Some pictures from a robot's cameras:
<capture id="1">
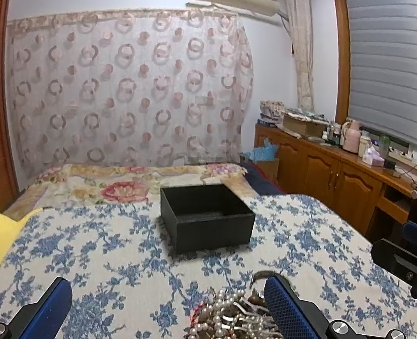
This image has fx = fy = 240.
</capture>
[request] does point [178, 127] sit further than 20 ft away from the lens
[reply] No
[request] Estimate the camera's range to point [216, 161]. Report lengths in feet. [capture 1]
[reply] 8.0 ft, roughly.
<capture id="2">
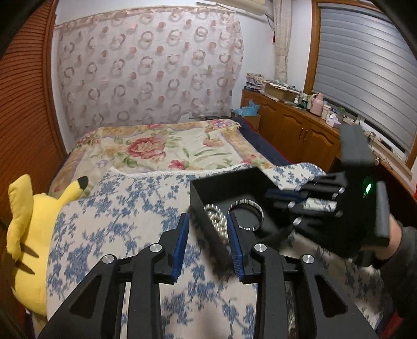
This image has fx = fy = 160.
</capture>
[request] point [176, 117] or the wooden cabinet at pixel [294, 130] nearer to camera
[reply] The wooden cabinet at pixel [294, 130] is closest.
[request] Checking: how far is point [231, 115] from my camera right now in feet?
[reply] 6.4 ft, roughly.
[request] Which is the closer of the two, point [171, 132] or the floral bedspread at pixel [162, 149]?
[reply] The floral bedspread at pixel [162, 149], it seems.
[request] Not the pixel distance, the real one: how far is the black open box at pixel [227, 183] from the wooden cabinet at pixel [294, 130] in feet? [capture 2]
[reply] Roughly 4.8 ft in a straight line.
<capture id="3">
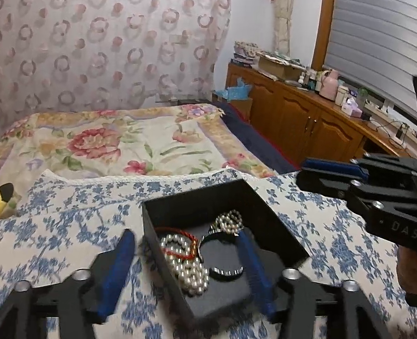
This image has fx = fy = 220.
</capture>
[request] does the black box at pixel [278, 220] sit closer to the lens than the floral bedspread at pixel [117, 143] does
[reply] Yes
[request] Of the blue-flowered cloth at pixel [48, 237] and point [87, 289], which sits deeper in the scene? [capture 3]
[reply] The blue-flowered cloth at pixel [48, 237] is deeper.
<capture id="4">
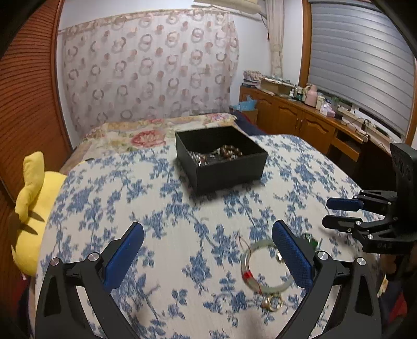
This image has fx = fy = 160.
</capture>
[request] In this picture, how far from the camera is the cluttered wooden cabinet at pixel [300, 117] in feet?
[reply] Around 4.2 ft.
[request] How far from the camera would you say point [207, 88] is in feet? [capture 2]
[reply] That's 5.9 ft.
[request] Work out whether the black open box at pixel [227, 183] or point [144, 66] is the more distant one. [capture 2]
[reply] Looks like point [144, 66].
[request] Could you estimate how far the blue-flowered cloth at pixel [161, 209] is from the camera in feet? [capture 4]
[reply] 0.7 ft or so.
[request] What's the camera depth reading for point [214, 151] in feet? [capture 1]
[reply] 7.9 ft from the camera.
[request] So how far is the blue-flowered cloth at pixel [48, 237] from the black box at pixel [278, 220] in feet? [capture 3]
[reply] About 0.9 ft.
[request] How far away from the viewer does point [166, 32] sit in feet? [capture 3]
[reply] 5.3 ft.
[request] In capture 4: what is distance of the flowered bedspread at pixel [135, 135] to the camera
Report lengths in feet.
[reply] Its depth is about 3.5 ft.
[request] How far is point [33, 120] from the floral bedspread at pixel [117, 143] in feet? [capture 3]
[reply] Looks like 1.8 ft.
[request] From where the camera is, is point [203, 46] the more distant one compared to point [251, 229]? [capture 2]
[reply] Yes
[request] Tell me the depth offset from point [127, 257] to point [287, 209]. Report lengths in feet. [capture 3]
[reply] I'd say 0.7 ft.
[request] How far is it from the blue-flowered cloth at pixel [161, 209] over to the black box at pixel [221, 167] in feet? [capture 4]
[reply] Around 0.3 ft, point to point.
